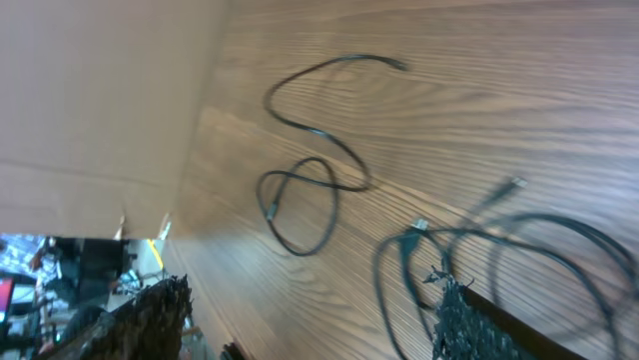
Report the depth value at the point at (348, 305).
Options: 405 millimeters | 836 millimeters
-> 405 millimeters
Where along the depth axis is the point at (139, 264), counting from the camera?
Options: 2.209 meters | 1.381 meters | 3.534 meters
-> 3.534 meters
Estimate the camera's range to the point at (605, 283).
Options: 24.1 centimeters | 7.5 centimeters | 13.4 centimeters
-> 24.1 centimeters
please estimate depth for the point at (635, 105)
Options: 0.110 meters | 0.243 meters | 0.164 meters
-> 0.243 meters
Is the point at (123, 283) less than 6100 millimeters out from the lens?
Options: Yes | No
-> Yes
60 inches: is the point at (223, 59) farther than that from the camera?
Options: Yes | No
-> No
